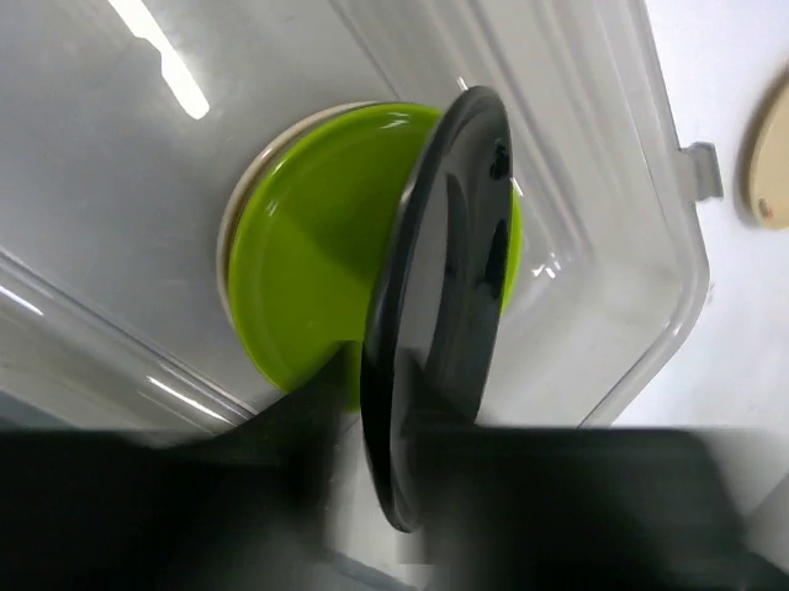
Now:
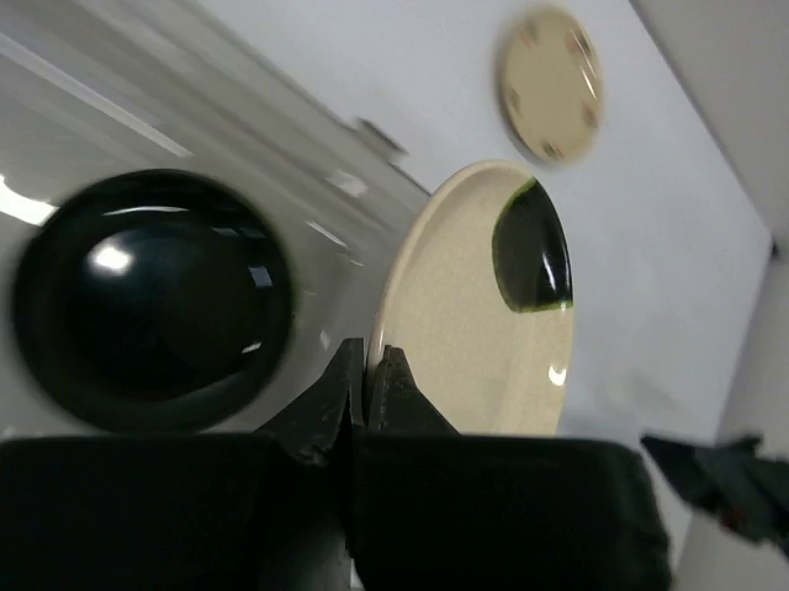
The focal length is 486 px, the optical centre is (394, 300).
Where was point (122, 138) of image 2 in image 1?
[425, 64]
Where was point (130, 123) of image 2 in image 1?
[439, 50]
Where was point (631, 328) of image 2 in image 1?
[720, 431]
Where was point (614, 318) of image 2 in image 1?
[713, 417]
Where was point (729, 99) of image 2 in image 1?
out of view
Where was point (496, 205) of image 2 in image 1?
out of view
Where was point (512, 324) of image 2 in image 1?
out of view
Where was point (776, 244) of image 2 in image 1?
out of view
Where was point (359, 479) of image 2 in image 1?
on the gripper
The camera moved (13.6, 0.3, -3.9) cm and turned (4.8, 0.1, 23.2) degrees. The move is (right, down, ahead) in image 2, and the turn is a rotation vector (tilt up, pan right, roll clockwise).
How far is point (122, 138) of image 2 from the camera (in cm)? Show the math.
In image 1: (425, 64)
Lens distortion: small
Without the rotation = (425, 64) rotated by (-4.8, -0.1, -23.2) degrees = (339, 118)
Disparity in x = 339 - 122 = 217 px
Pixels from centre = 339 - 394 = -55 px
Depth = (focal length × move right - pixels from centre × move ahead) / disparity = (486 × 13.6 - (-55) × (-3.9)) / 217 = (6609.6 - 214.5) / 217 = 6395.1 / 217 = 29.5 cm
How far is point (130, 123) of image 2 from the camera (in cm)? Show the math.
In image 1: (439, 50)
Lens distortion: small
Without the rotation = (439, 50) rotated by (-4.8, -0.1, -23.2) degrees = (346, 101)
Disparity in x = 346 - 130 = 216 px
Pixels from centre = 346 - 394 = -48 px
Depth = (focal length × move right - pixels from centre × move ahead) / disparity = (486 × 13.6 - (-48) × (-3.9)) / 216 = (6609.6 - 187.2) / 216 = 6422.4 / 216 = 29.7 cm
